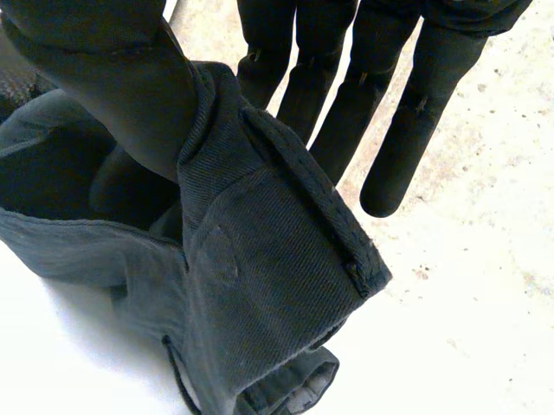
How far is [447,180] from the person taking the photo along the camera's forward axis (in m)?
0.539

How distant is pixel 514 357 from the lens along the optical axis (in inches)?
19.81

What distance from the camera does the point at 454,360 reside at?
1.671 feet

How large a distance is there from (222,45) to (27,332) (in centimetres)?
68.6

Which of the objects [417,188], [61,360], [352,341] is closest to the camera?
[61,360]

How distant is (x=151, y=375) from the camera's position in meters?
0.252

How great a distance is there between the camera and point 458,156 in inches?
20.84

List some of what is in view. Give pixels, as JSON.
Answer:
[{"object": "garment", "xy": [260, 286]}]

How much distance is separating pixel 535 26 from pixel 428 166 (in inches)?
9.18

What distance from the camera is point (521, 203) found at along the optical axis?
1.610ft

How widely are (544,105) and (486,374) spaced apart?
408 millimetres

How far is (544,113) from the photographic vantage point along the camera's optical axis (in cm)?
47.2

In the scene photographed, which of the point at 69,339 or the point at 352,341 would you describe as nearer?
the point at 69,339

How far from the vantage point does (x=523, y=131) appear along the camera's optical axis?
48.5 centimetres

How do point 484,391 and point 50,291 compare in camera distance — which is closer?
point 50,291

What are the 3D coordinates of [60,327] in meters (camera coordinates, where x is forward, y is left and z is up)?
(0.250, 0.158, -0.091)

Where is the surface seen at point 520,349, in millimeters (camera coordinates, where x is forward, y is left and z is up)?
(499, -365, -215)
